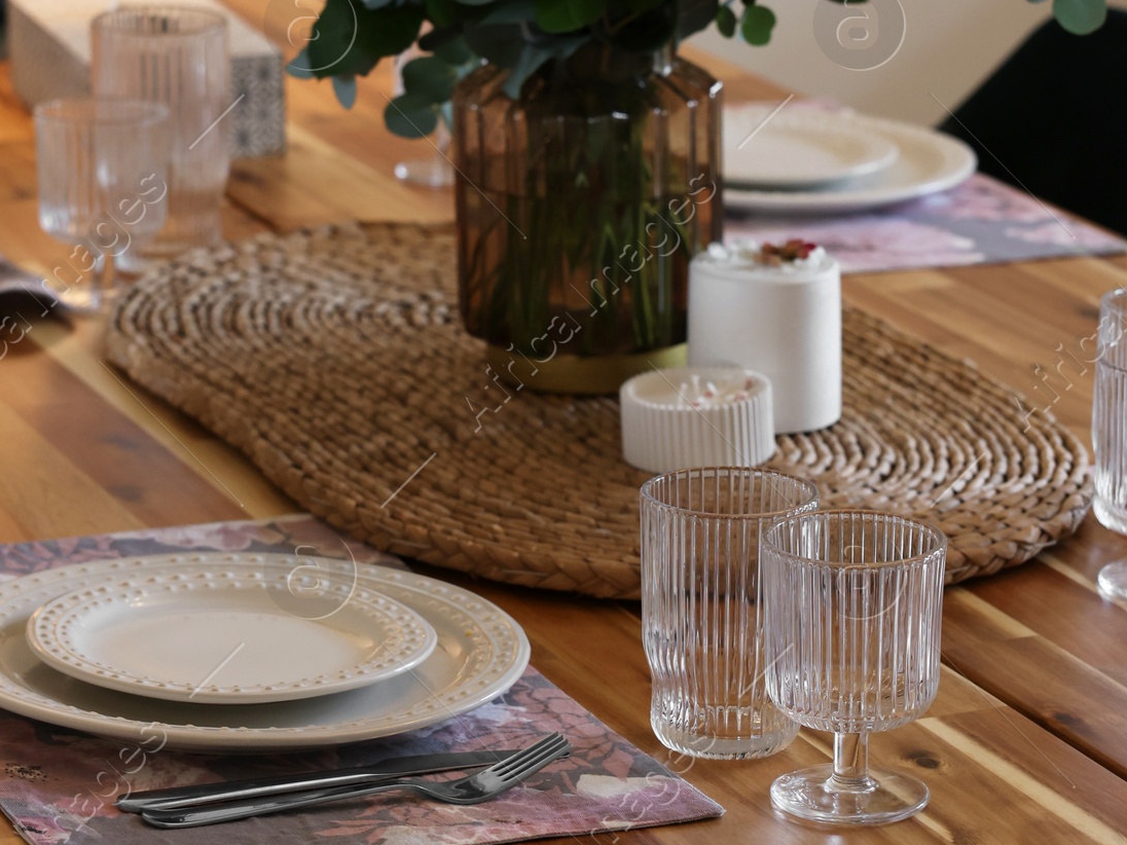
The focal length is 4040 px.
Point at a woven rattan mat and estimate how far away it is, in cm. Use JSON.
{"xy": [543, 461], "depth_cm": 216.4}
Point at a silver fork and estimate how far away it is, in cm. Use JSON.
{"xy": [432, 788], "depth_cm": 177.6}
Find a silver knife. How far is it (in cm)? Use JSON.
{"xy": [301, 786], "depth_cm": 176.1}
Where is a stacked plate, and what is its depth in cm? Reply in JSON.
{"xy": [231, 648], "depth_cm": 188.3}
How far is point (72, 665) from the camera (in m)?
1.818
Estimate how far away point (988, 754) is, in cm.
184.5
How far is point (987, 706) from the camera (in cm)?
189.7
